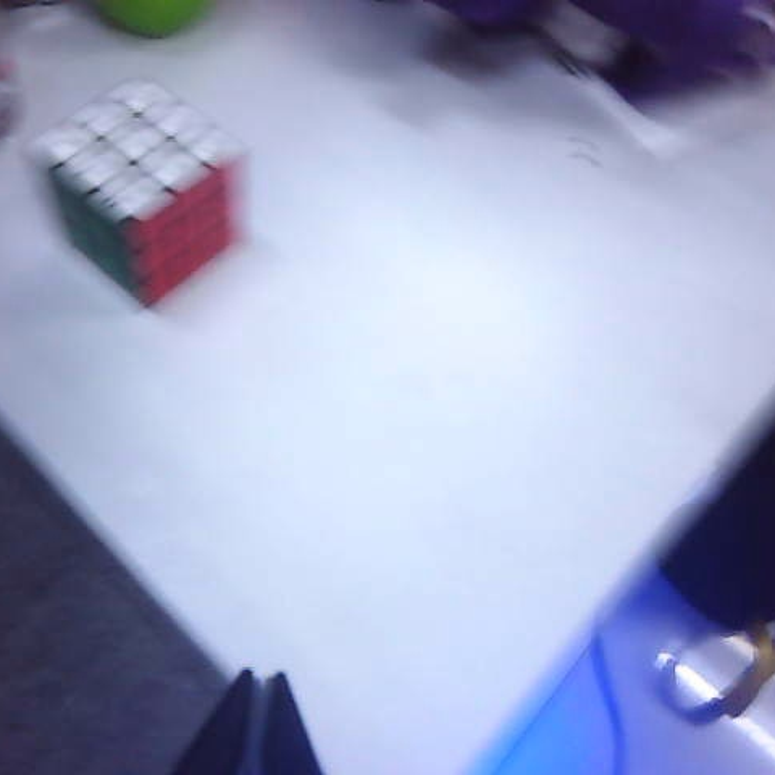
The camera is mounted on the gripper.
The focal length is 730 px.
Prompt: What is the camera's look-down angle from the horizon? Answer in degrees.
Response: 60

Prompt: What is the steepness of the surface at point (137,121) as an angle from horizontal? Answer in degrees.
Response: 1

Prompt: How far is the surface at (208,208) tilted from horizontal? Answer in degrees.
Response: 89

